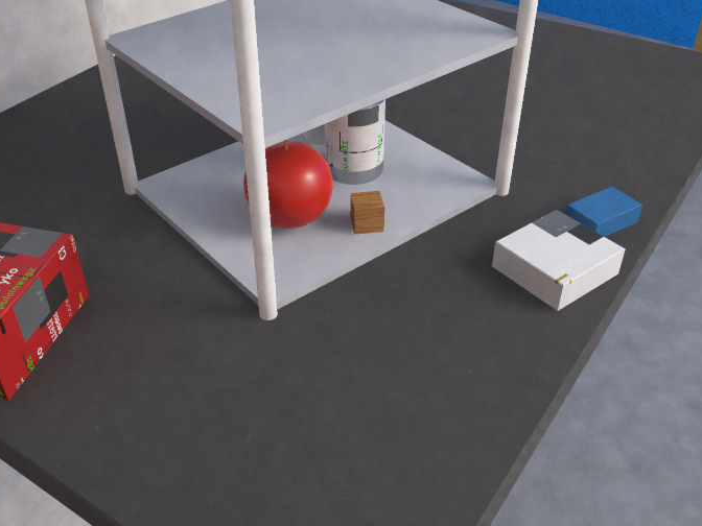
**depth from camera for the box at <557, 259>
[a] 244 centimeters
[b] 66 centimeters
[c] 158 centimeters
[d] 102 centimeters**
[b]

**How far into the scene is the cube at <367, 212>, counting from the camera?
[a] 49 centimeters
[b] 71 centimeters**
[b]

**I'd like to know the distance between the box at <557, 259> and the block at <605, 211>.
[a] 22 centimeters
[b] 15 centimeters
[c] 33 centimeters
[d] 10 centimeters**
[d]

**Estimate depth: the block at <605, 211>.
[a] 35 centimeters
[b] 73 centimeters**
[b]

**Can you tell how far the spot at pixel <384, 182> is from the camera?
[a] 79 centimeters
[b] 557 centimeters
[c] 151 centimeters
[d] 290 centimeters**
[a]

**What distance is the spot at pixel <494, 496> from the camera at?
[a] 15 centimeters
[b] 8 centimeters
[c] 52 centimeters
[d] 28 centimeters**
[c]

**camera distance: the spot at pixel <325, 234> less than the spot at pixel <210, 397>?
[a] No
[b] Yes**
[a]

